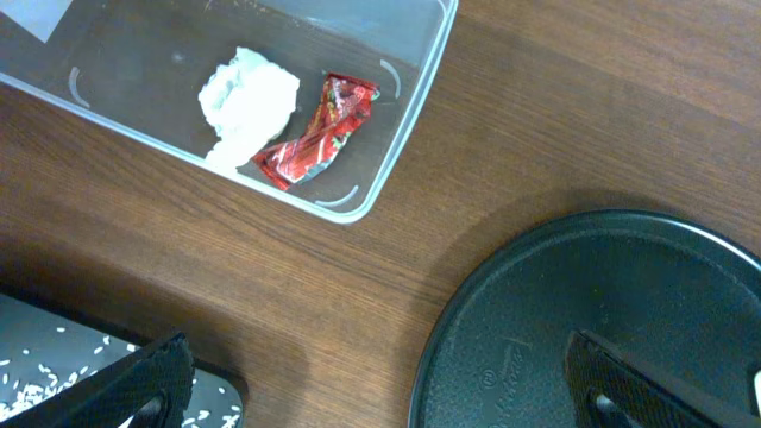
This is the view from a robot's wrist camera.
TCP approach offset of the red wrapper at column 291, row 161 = 215 mm
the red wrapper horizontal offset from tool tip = left by 69 mm
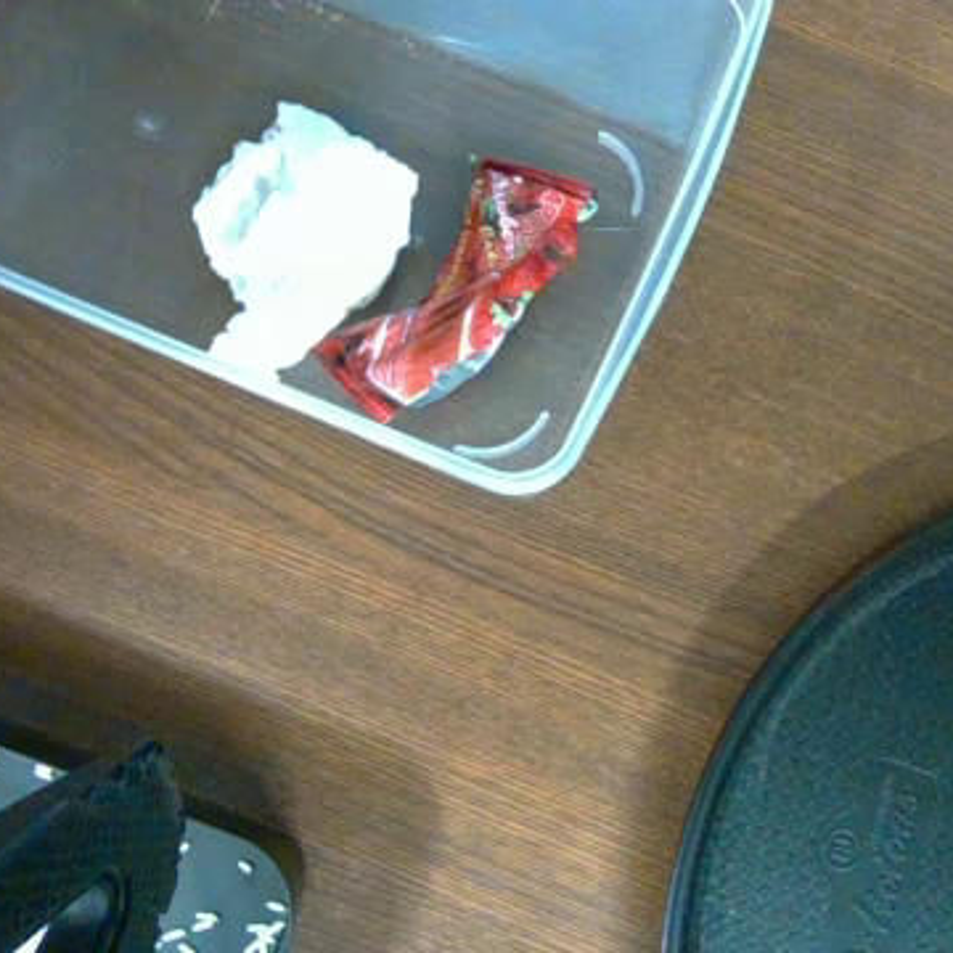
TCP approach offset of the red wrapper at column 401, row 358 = 214 mm
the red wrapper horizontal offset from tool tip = left by 69 mm
